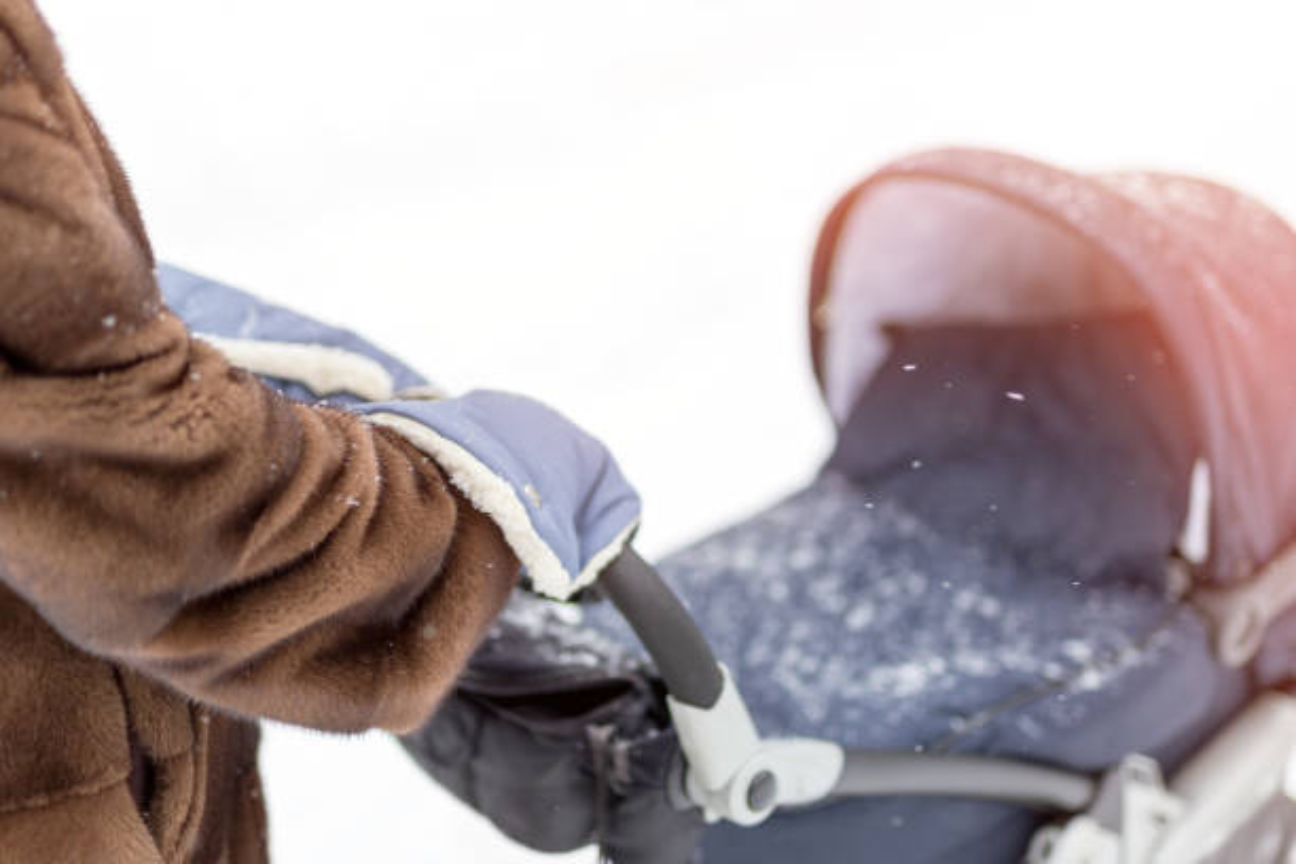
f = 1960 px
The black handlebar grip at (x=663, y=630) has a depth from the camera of 1.36 m.
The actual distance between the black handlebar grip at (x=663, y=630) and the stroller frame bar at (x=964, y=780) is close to 0.33 m.
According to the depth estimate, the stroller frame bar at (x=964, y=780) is 1.54 m from the camera.
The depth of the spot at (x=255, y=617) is 1.06 m.
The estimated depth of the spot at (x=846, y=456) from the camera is 2.07 m.
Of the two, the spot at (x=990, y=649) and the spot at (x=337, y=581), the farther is the spot at (x=990, y=649).
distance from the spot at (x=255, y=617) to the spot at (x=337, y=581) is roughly 0.05 m
